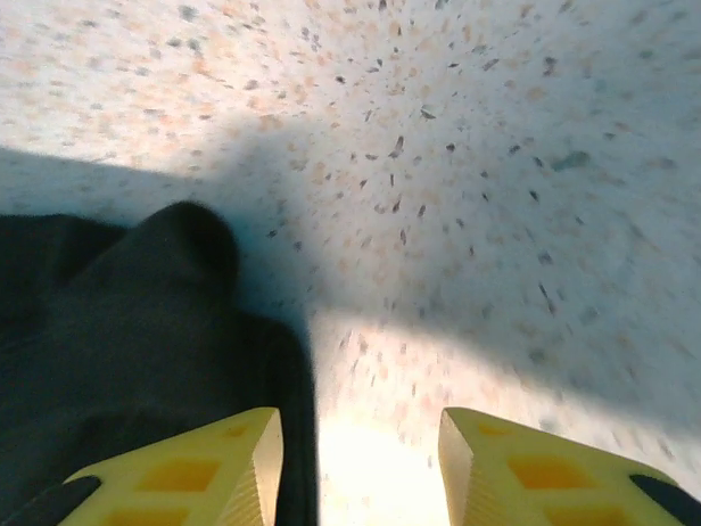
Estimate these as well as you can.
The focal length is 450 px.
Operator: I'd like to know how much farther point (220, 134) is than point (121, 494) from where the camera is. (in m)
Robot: 0.065 m.
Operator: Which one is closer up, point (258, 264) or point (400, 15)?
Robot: Point (400, 15).
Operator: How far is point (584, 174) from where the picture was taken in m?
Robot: 0.093 m.
